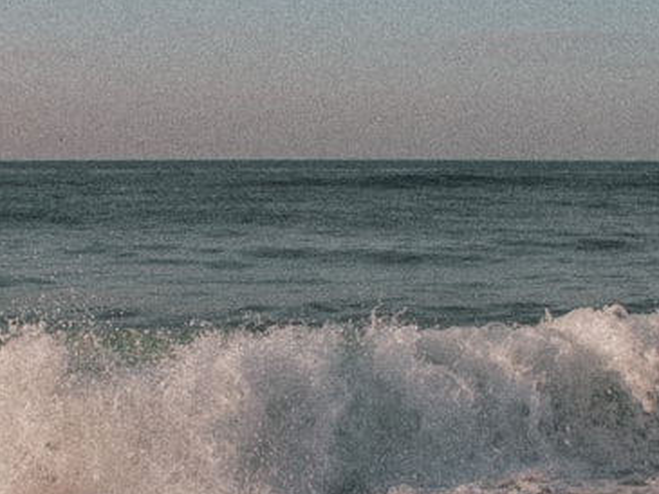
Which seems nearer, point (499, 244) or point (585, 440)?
point (585, 440)

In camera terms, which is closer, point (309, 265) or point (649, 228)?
point (309, 265)

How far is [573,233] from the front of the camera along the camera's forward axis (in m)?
22.6

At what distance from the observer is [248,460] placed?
6.58 m

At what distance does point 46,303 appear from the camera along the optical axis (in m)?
13.3

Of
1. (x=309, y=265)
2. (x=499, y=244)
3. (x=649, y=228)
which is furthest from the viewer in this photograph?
(x=649, y=228)

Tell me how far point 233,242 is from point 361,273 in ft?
15.7

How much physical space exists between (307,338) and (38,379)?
6.20 ft

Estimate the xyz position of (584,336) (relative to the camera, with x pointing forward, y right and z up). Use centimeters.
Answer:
(809, 184, -65)

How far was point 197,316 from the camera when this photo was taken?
481 inches

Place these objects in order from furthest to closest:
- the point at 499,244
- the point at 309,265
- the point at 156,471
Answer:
1. the point at 499,244
2. the point at 309,265
3. the point at 156,471

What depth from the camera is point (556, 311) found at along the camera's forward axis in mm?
12878

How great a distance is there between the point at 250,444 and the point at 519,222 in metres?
19.3

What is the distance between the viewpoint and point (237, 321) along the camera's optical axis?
11954 millimetres

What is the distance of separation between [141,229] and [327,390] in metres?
16.6

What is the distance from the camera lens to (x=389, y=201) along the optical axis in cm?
3223

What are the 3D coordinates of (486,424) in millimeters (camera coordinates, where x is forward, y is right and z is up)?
(7274, 1025, -1170)

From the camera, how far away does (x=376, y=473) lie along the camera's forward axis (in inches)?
263

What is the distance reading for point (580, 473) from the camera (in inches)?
265

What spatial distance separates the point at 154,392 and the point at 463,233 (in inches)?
631

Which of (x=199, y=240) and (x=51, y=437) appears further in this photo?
(x=199, y=240)

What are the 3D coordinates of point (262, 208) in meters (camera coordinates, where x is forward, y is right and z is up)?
(28.95, -1.75, 0.98)

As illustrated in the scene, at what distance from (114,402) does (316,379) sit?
4.21 ft
